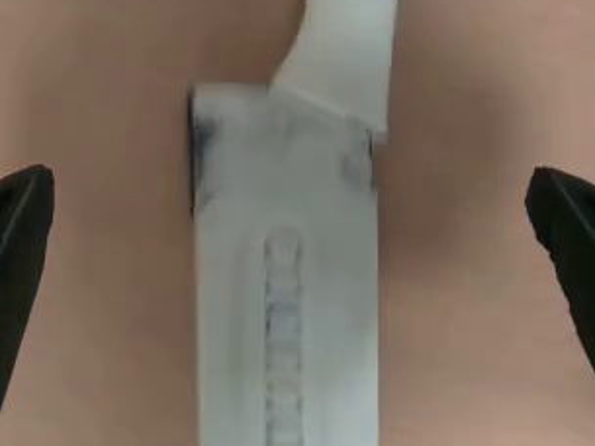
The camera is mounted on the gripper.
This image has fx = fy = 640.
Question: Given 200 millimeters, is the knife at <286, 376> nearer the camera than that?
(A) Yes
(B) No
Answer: (A) Yes

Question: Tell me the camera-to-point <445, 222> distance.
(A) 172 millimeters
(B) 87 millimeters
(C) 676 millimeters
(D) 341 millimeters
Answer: (A) 172 millimeters

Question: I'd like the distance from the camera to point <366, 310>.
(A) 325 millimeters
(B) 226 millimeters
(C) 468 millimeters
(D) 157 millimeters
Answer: (D) 157 millimeters

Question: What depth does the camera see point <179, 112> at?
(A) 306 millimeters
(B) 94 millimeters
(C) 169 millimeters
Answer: (C) 169 millimeters

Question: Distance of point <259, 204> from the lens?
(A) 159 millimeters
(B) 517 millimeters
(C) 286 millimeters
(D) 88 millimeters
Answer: (A) 159 millimeters

